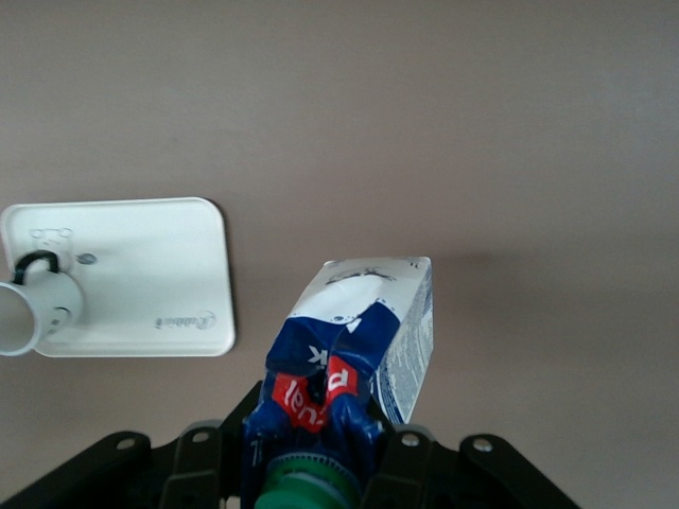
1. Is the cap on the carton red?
No, it's green
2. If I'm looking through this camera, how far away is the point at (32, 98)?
roughly 20.6 inches
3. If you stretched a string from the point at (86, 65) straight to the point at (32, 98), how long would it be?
roughly 3.4 inches
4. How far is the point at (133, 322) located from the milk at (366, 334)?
roughly 20.0 inches
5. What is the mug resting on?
A white tray
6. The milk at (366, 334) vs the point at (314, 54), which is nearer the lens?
the milk at (366, 334)
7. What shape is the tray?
Rectangular with rounded corners
